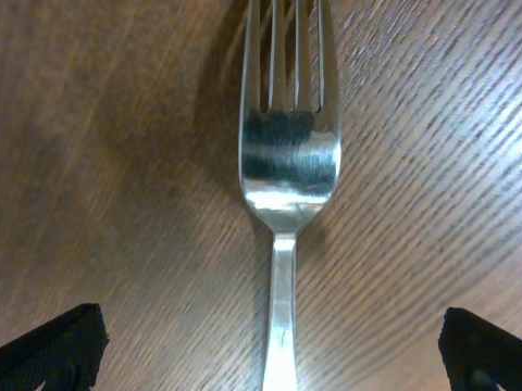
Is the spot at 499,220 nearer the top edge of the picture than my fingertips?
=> Yes.
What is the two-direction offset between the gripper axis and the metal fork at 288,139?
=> 5 mm to the right / 46 mm up.
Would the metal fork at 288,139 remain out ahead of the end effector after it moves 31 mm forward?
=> No.
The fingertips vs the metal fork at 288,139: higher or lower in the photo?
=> Lower.
